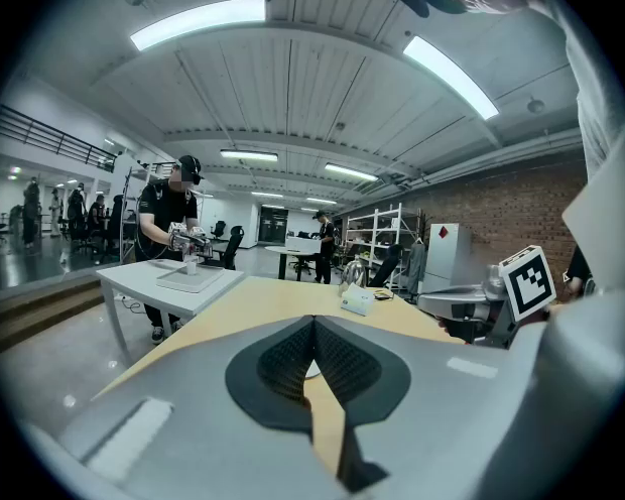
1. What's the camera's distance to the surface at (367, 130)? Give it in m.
1.98 metres.
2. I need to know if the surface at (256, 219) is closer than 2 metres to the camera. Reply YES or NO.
NO.
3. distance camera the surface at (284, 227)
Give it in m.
5.43 metres.
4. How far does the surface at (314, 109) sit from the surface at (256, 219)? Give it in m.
4.36 metres.
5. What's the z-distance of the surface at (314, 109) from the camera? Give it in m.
1.68 metres.
